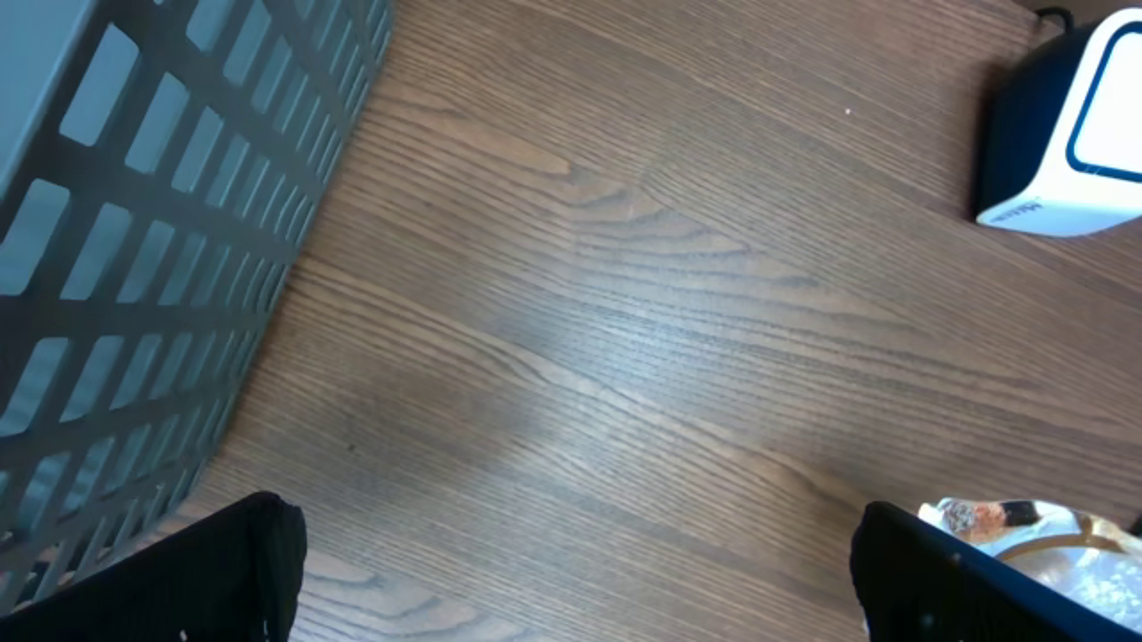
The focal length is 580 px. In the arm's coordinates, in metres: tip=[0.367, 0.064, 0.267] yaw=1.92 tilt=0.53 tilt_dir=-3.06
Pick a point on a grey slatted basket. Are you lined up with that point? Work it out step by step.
Grey slatted basket: pixel (181, 100)
Going straight down, the gripper lands at: (506, 397)
Offset right in the picture ≈ -0.099 m
Offset up in the picture ≈ 0.098 m
Picture right, in the arm's axes = (cos(yaw), sin(yaw)) = (cos(1.92), sin(1.92)) = (-0.342, 0.940)
Picture up, in the arm's axes = (-sin(yaw), cos(yaw)) = (-0.940, -0.342)
Move = offset right × picture right + offset up × picture up = -0.099 × (-0.342, 0.940) + 0.098 × (-0.940, -0.342) = (-0.058, -0.127) m
Target = tip + move = (0.367, 0.064) + (-0.058, -0.127) = (0.309, -0.063) m
Distance to move = √((-0.058)² + (-0.127)²) = 0.140 m
Lined up (within 0.02 m)? 0.140 ≥ 0.02, so no
